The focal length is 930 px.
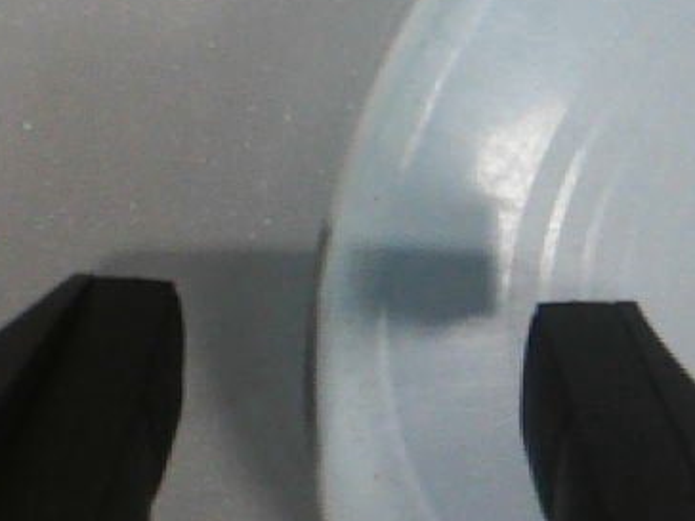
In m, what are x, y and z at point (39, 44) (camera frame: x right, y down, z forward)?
(-0.039, -0.028, 0.119)

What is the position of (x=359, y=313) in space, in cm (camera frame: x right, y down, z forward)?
(0.2, 0.8, 13.8)

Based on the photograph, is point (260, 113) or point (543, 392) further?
point (260, 113)

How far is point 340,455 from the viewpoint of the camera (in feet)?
0.458

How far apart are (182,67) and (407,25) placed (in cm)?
3.1

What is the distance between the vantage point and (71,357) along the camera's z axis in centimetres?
9.7

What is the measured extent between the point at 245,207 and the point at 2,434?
5.6 centimetres

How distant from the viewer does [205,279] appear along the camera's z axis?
0.445 feet

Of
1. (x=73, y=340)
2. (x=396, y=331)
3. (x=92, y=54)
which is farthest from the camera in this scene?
(x=396, y=331)

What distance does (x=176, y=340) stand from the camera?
0.113 meters

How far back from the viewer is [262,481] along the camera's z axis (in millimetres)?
149

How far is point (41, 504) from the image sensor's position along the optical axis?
0.078 metres

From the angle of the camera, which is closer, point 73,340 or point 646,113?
point 73,340

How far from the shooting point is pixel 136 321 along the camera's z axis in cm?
10.4

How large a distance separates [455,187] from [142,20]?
0.164 feet

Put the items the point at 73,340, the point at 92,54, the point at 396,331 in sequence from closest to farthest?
the point at 73,340 < the point at 92,54 < the point at 396,331

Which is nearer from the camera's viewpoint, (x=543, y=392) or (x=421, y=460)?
(x=543, y=392)

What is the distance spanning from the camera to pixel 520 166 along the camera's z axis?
13.8 centimetres

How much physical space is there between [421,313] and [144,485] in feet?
0.190

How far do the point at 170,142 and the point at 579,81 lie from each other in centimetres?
6.0

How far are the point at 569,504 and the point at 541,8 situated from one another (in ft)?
0.230

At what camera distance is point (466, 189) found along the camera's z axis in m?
0.137

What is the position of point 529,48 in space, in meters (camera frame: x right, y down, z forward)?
(0.026, -0.030, 0.132)
